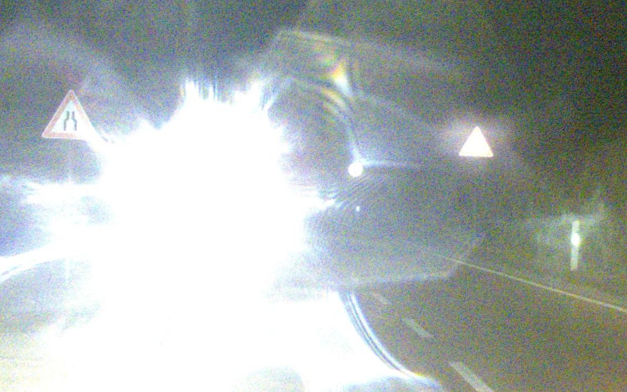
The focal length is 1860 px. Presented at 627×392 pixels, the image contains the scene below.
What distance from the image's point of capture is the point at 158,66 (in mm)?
28392

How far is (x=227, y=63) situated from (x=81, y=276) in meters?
3.89

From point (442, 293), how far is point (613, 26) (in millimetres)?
10003

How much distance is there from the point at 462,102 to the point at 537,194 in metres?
2.97

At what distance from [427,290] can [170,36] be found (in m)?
19.5

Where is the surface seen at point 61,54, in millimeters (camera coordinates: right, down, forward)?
(-3782, -2109, 28202)

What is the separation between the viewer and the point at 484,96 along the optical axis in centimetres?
4658

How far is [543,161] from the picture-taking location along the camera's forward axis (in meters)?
46.5

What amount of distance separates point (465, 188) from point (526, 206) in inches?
62.4

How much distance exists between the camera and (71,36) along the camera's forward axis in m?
28.2

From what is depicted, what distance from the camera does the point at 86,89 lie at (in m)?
28.3

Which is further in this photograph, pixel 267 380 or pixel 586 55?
pixel 586 55

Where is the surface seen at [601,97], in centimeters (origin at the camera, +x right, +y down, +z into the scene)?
(839, -286, 5413)

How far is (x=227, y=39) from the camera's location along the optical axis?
28351 mm

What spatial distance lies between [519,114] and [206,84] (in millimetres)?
19274

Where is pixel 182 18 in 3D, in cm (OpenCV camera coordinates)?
(-198, -267, 2844)

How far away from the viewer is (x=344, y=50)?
46.7 metres

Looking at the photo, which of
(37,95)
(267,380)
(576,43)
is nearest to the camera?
(267,380)

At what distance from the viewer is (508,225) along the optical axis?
46.6 m

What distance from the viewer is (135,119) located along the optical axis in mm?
28333

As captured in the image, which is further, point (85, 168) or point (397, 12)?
point (397, 12)

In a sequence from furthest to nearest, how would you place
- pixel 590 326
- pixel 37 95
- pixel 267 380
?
pixel 590 326
pixel 37 95
pixel 267 380

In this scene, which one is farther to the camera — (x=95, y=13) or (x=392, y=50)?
(x=392, y=50)
